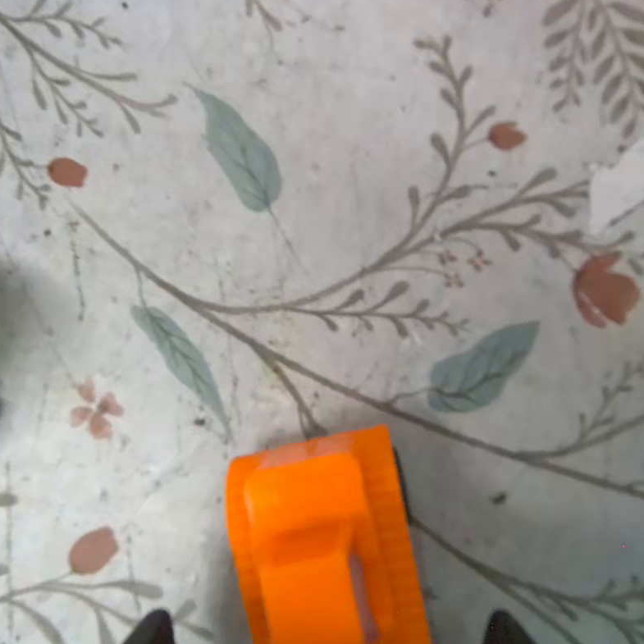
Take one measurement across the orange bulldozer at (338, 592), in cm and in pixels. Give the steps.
Actual size ≈ 2.8 cm
Edge pixels: (246, 612), (418, 575)
Size in pixels = √((418 - 246)² + (612 - 575)²) = 176 px
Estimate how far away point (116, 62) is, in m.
0.11
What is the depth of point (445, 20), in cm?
10.6
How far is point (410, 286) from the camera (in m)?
0.10
